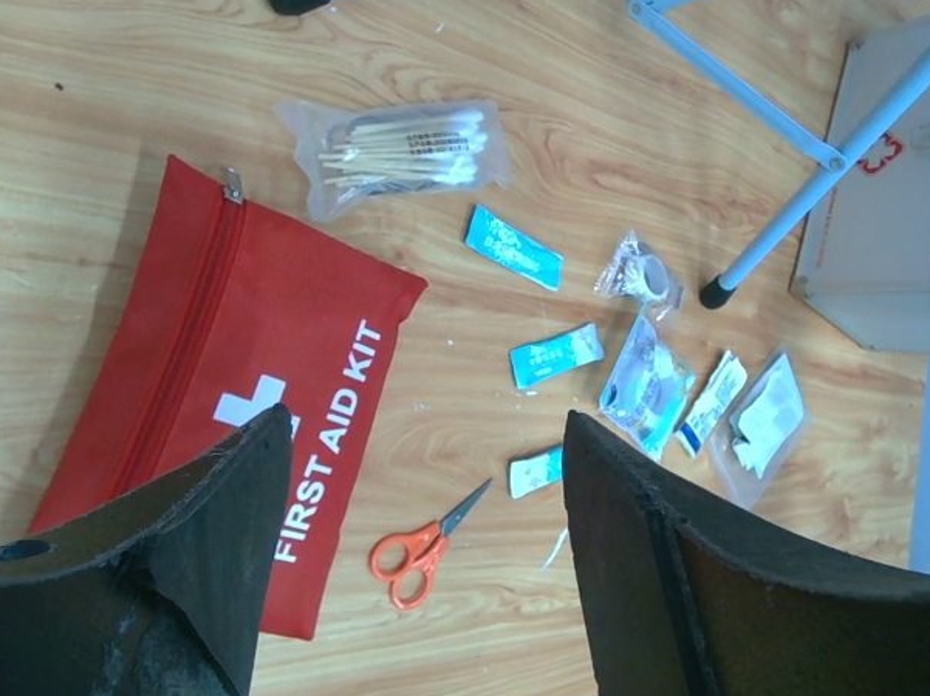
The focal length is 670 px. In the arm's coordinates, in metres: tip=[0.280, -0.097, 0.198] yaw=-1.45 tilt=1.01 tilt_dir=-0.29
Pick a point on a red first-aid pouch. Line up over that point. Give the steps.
Red first-aid pouch: pixel (266, 310)
Spot straight below the gripper: (233, 385)
Gap right in the picture ≈ 0.014 m
Gap up in the picture ≈ 0.032 m
Picture right, in the arm's axes = (cos(yaw), sin(yaw)) = (cos(-1.45), sin(-1.45)) = (0.121, -0.993)
Picture up, in the arm's axes = (-sin(yaw), cos(yaw)) = (0.993, 0.121)
Move = gap right * picture right + gap up * picture up = 0.014 * (0.121, -0.993) + 0.032 * (0.993, 0.121) = (0.033, -0.010) m
Target = tip + move = (0.280, -0.097) + (0.033, -0.010) = (0.313, -0.107) m
Length of the move = sqrt(0.033^2 + (-0.010)^2) = 0.034 m
Already lined up (within 0.02 m)? 0.034 >= 0.02, so no
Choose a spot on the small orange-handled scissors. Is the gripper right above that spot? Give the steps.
Small orange-handled scissors: pixel (426, 542)
Spot straight below the gripper: (233, 385)
Gap right in the picture ≈ 0.124 m
Gap up in the picture ≈ -0.095 m
Picture right, in the arm's axes = (cos(yaw), sin(yaw)) = (cos(-1.45), sin(-1.45)) = (0.121, -0.993)
Picture up, in the arm's axes = (-sin(yaw), cos(yaw)) = (0.993, 0.121)
Move = gap right * picture right + gap up * picture up = 0.124 * (0.121, -0.993) + (-0.095) * (0.993, 0.121) = (-0.079, -0.135) m
Target = tip + move = (0.280, -0.097) + (-0.079, -0.135) = (0.201, -0.232) m
Length of the move = sqrt((-0.079)^2 + (-0.135)^2) = 0.156 m
Lined up (within 0.02 m)? 0.156 >= 0.02, so no
